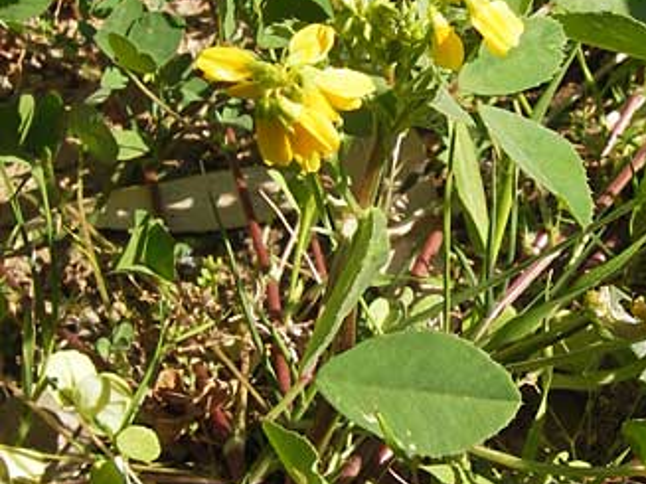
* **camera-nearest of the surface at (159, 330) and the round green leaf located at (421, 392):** The round green leaf located at (421, 392)
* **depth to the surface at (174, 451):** 40.7 centimeters
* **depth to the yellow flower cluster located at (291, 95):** 28.8 centimeters
